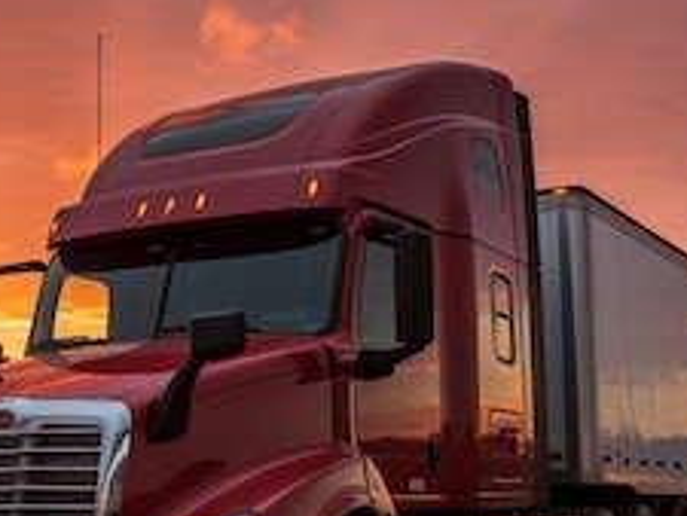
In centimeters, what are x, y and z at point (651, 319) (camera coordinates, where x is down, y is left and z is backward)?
(64, -312, -1327)

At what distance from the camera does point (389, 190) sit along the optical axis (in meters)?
7.95

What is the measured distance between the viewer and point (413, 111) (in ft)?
28.1

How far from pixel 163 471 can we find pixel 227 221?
1.89 metres

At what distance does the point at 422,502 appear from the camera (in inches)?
310

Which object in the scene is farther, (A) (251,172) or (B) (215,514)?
(A) (251,172)

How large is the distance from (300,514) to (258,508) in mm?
315

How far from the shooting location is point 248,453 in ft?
21.4

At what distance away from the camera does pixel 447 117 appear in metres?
9.00

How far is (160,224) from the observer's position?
7645mm

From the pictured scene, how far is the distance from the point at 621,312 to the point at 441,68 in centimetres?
406

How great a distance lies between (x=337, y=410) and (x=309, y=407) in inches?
9.5

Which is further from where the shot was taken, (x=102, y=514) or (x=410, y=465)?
(x=410, y=465)

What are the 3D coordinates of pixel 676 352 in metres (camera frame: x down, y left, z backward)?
(1.04, -3.58, -14.08)

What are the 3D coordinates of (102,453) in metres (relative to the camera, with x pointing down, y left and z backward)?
(0.94, 1.16, -5.97)

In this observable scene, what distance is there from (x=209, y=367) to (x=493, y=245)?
3388 millimetres

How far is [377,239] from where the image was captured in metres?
7.62

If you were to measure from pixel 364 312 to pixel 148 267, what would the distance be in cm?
138

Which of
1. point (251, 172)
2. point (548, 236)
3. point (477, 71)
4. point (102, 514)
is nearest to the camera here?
point (102, 514)

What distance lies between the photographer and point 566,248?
11.4 metres

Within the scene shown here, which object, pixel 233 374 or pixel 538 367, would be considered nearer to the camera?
pixel 233 374

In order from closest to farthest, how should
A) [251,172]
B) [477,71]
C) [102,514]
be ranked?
[102,514] < [251,172] < [477,71]

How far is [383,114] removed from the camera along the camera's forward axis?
8.20 metres
